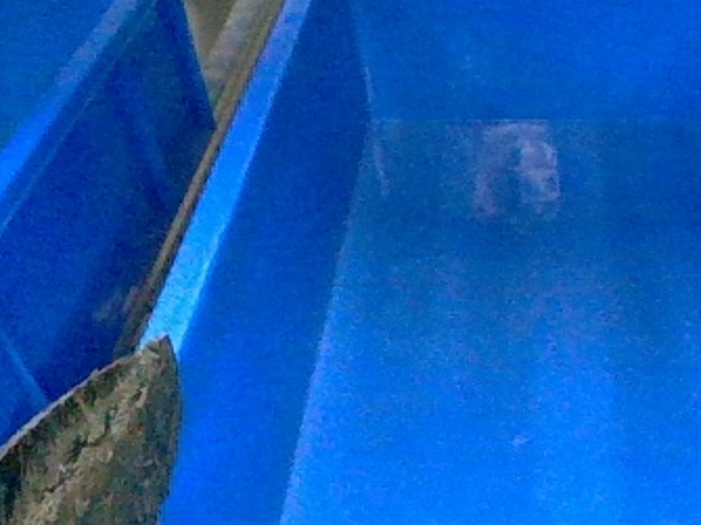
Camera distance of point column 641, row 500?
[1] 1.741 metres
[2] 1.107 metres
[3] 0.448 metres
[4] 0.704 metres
3
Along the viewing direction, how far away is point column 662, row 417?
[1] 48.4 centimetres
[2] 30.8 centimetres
1
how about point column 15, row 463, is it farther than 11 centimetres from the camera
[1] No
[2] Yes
1
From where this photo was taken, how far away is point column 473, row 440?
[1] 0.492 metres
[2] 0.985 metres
1
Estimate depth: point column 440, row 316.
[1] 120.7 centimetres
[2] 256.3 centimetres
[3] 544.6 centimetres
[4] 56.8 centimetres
4
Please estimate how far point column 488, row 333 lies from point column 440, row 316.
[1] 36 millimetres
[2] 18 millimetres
1
